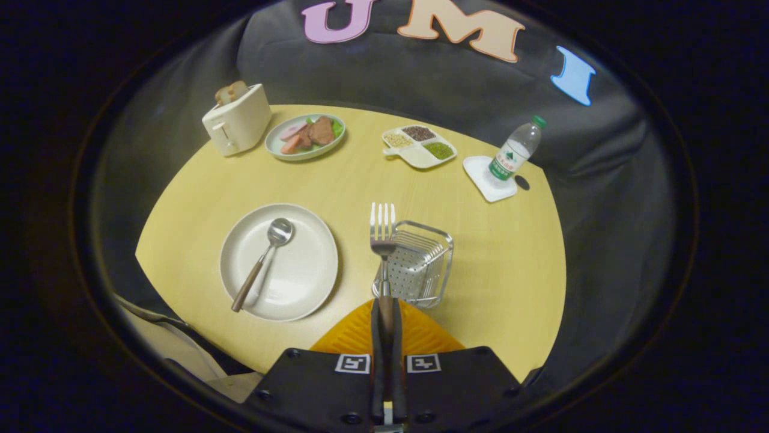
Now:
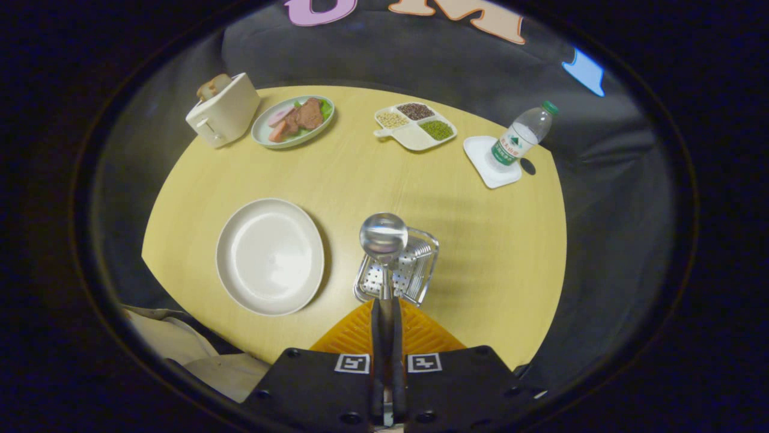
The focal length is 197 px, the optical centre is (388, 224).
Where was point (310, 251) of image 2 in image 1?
[322, 255]
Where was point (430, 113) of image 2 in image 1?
[432, 135]
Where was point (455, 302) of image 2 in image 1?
[464, 308]
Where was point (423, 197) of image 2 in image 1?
[429, 210]
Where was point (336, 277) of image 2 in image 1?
[347, 285]
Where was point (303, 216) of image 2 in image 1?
[316, 221]
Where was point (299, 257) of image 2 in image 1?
[309, 263]
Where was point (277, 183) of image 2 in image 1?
[289, 192]
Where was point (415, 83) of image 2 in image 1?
[418, 108]
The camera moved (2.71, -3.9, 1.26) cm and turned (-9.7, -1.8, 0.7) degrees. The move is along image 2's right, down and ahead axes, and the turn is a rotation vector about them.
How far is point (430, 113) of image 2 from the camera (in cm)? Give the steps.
In image 1: (432, 135)
Lens distortion: too large to triangulate
Estimated depth: about 41.2 cm
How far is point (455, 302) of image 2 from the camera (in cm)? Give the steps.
In image 1: (464, 308)
Lens distortion: too large to triangulate
Estimated depth: about 29.1 cm
